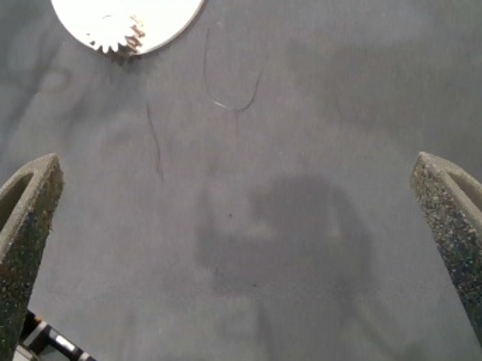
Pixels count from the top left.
Prompt: 28 mm wide hole, the small silvery planetary gear at (x=118, y=33) pass or not
Answer yes or no.
Response: No.

